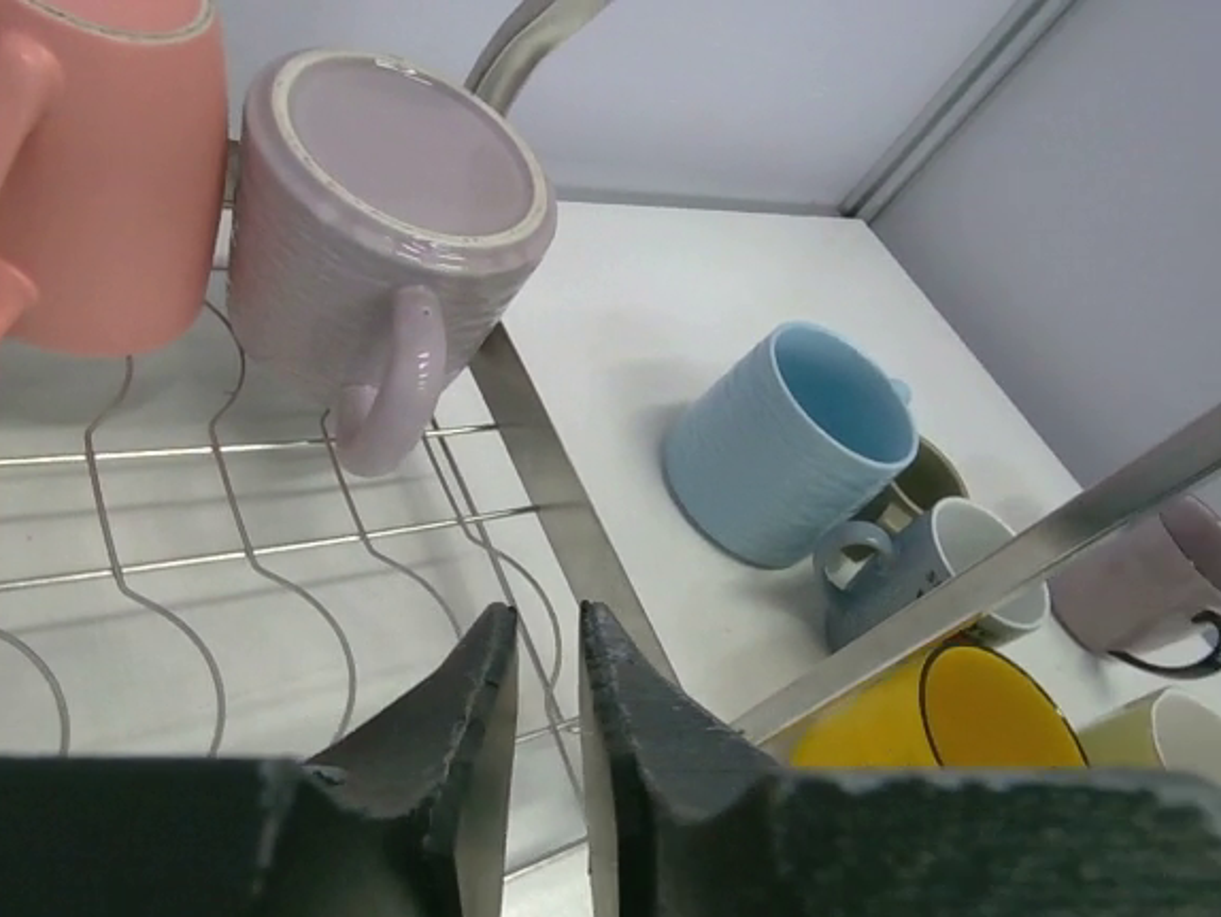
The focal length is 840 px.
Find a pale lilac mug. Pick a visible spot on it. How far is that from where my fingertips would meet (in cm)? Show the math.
Where the fingertips would meet: at (552, 620), depth ≈ 14.9 cm
Pale lilac mug: at (371, 213), depth ≈ 24.0 cm
Ahead = object depth − fingertip depth = 24.0 − 14.9 = 9.1 cm
Right of the fingertips ≈ -5.2 cm
Down from the fingertips ≈ -10.6 cm
Straight-line distance = √(ahead² + right² + down²) = √(9.1² + (-5.2)² + (-10.6)²) = 14.9 cm
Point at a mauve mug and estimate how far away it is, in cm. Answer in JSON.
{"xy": [1136, 579], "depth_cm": 49.2}
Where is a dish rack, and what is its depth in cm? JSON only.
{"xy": [147, 564], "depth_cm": 27.7}
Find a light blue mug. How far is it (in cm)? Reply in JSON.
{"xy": [785, 447], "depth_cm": 38.2}
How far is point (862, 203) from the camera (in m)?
0.78
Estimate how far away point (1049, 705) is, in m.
0.34
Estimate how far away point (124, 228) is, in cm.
23.6
